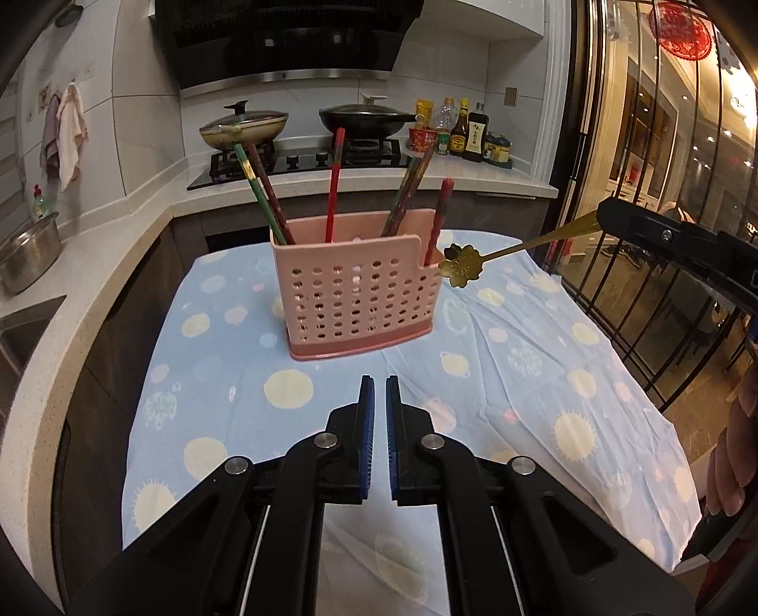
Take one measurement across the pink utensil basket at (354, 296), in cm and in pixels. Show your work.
True size ≈ 15.9 cm
Opposite edges: (351, 213), (373, 349)
Apparent size = sqrt((373 - 351)^2 + (349 - 213)^2) = 138 px
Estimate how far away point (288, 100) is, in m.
0.956
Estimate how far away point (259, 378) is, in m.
0.297
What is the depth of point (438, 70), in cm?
101.6
